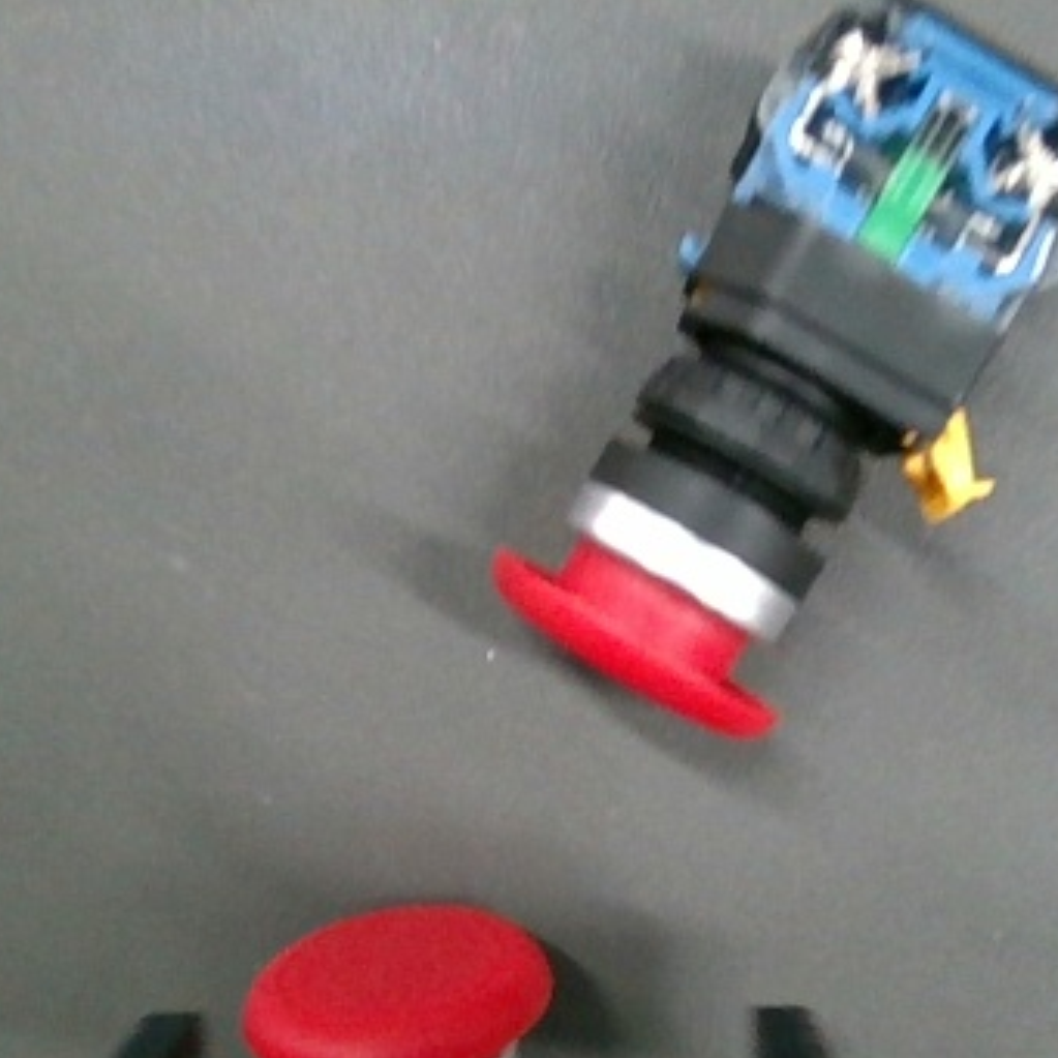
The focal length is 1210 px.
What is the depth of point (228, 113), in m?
0.16
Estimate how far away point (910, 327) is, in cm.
12.8
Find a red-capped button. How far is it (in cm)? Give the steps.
Pixel: (395, 1000)
Edges: (243, 1028), (552, 977)
Span in pixels = sqrt((552 - 243)^2 + (1028 - 977)^2) = 313 px
True span: about 3.8 cm
Depth = focal length * true span / span in pixels = 1210 * 3.8 / 313 = 14.7 cm
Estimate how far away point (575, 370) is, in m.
0.16
